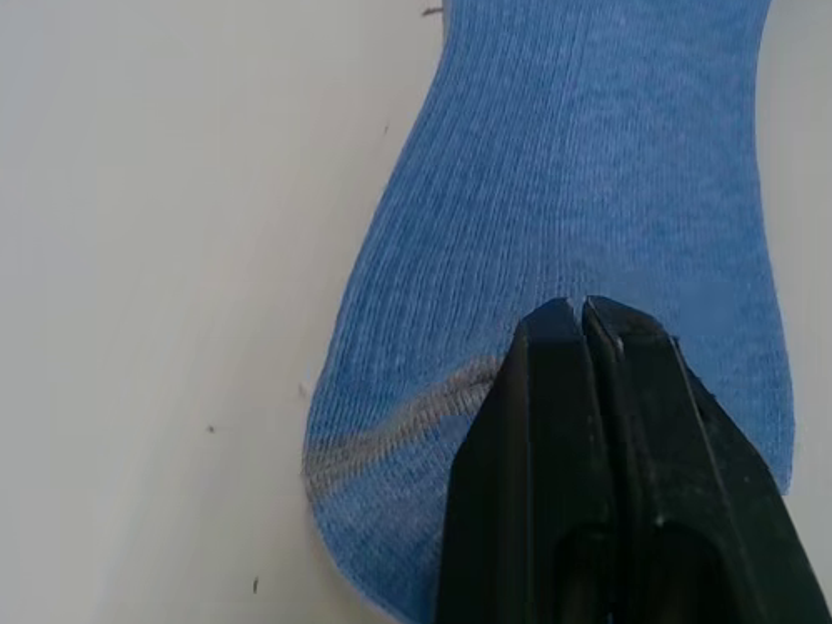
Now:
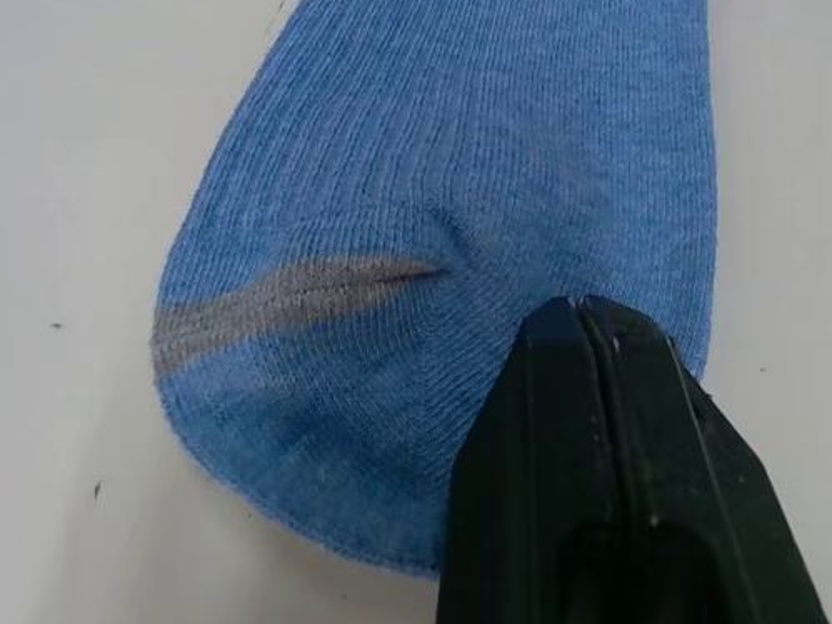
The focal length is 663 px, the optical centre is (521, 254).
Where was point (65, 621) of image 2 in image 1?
out of view
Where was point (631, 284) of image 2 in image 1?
hidden
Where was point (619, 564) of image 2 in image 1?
on the gripper
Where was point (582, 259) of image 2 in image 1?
hidden
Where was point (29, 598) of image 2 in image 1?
out of view
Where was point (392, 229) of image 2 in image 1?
hidden
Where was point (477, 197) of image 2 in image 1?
hidden
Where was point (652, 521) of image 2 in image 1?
on the gripper
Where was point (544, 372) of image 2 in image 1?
on the gripper
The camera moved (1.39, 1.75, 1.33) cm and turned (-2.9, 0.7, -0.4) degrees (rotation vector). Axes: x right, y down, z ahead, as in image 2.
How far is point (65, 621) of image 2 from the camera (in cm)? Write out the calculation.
In image 1: out of view, so can't triangulate
Estimated depth ~ 9.2 cm
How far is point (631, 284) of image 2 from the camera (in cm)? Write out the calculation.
In image 1: hidden, so can't triangulate
Estimated depth ~ 10.3 cm
